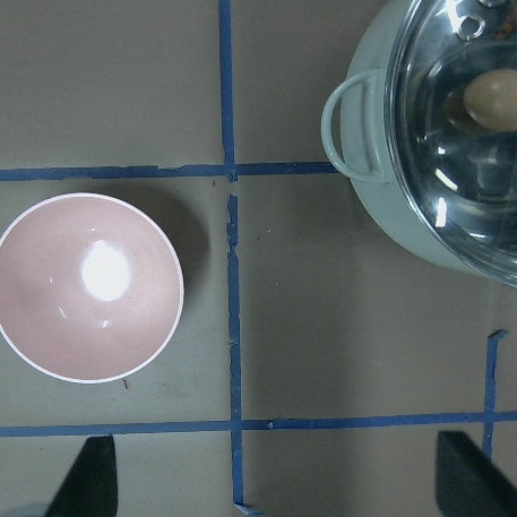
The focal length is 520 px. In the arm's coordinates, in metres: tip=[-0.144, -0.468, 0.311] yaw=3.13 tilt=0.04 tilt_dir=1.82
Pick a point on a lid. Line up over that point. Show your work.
Lid: at (489, 130)
Where the gripper would land: (241, 272)
Offset right in the image ≈ 0.156 m
Offset up in the image ≈ 0.114 m
Image right, in the arm's axes = (cos(yaw), sin(yaw)) = (cos(3.13), sin(3.13)) = (-1.000, 0.012)
Image up, in the arm's axes = (-sin(yaw), cos(yaw)) = (-0.012, -1.000)
Move = offset right × image right + offset up × image up = 0.156 × (-1.000, 0.012) + 0.114 × (-0.012, -1.000) = (-0.157, -0.112) m
New position = tip + move = (-0.144, -0.468) + (-0.157, -0.112) = (-0.301, -0.580) m
Distance to move = √((-0.157)² + (-0.112)²) = 0.193 m
Lined up already (within 0.02 m)? 0.193 ≥ 0.02, so no
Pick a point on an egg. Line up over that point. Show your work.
Egg: at (506, 100)
Where the gripper would land: (241, 272)
Offset right in the image ≈ 0.150 m
Offset up in the image ≈ 0.128 m
Image right, in the arm's axes = (cos(yaw), sin(yaw)) = (cos(3.13), sin(3.13)) = (-1.000, 0.012)
Image up, in the arm's axes = (-sin(yaw), cos(yaw)) = (-0.012, -1.000)
Move = offset right × image right + offset up × image up = 0.150 × (-1.000, 0.012) + 0.128 × (-0.012, -1.000) = (-0.152, -0.126) m
New position = tip + move = (-0.144, -0.468) + (-0.152, -0.126) = (-0.296, -0.594) m
Distance to move = √((-0.152)² + (-0.126)²) = 0.197 m
Lined up already (within 0.02 m)? 0.197 ≥ 0.02, so no
